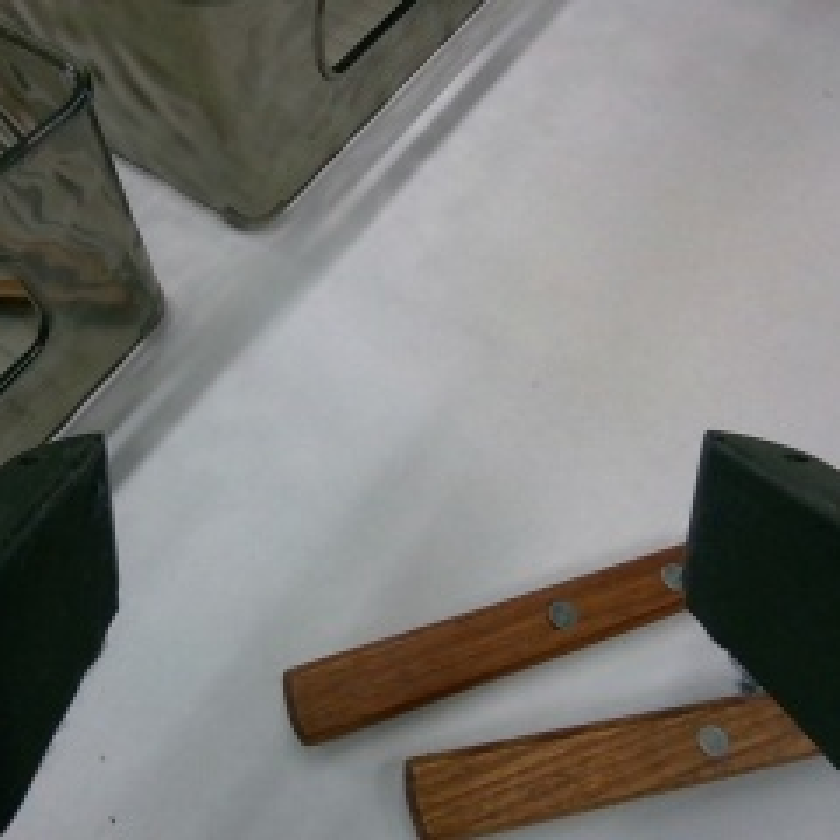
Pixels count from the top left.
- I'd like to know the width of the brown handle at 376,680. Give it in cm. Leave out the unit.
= 1.4
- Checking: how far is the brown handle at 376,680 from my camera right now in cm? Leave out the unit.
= 15.9
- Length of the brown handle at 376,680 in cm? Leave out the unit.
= 8.5
